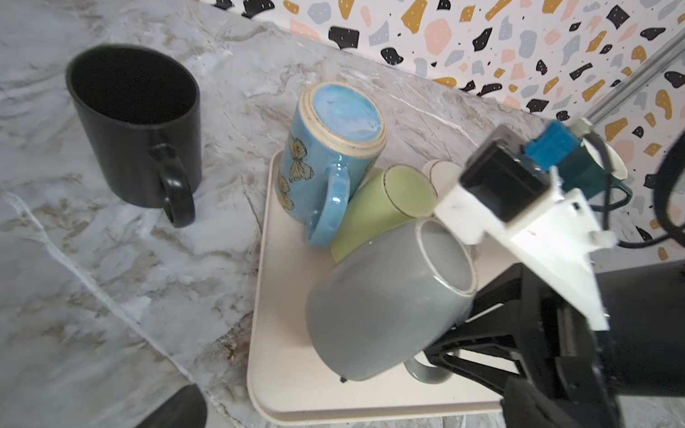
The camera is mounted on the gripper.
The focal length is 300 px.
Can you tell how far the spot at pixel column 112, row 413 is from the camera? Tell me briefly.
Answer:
The camera is separated from the spot at pixel column 112, row 413 by 21 cm.
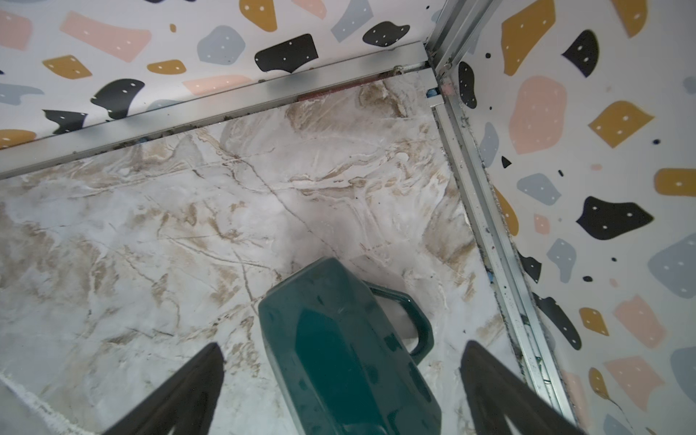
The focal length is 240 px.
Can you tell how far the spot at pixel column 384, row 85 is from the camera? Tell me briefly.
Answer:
The camera is separated from the spot at pixel column 384, row 85 by 23 cm.
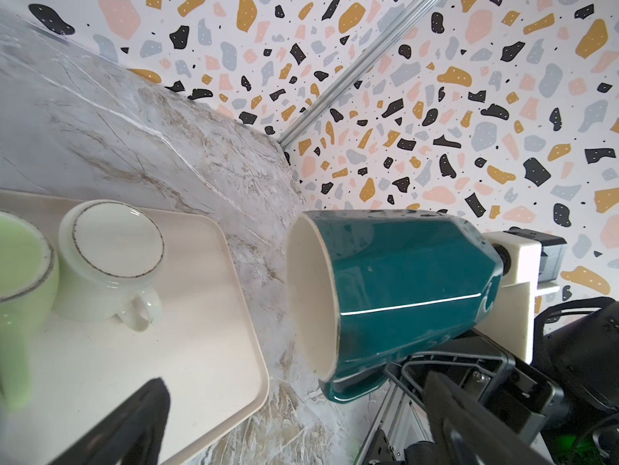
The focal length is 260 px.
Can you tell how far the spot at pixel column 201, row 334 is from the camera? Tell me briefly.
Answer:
The camera is separated from the spot at pixel column 201, row 334 by 32 cm.
